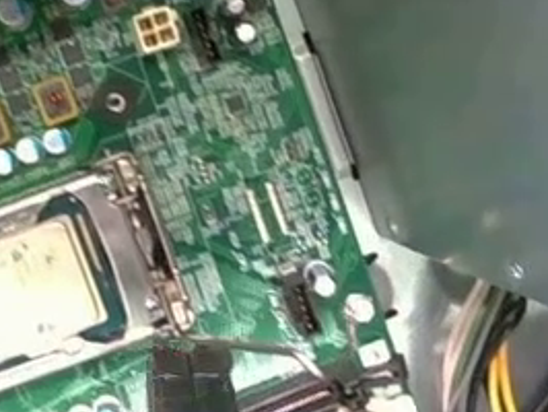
Compared with the surface at column 155, row 136, is the surface at column 458, row 101 closer to the camera?
yes
Compared with the surface at column 213, row 342, is the surface at column 514, row 165 closer to the camera?
yes
Please report the distance between the lens and the surface at column 270, row 310.
23.1 centimetres
What's the z-distance of the surface at column 167, row 287 from the camera?
22.1 centimetres
Would you say the surface at column 275, row 400 sits under 18 centimetres away from the camera?
no
Based on this photo, what's the distance between the surface at column 167, row 287 and the surface at column 275, row 400?
4.3 centimetres
